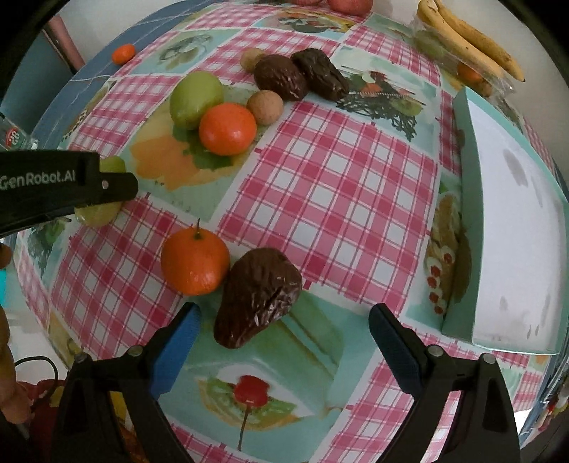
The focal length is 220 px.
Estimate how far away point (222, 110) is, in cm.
11.4
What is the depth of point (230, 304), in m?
0.099
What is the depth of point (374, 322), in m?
0.102
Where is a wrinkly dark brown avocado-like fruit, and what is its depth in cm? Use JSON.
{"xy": [263, 285], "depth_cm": 9.7}
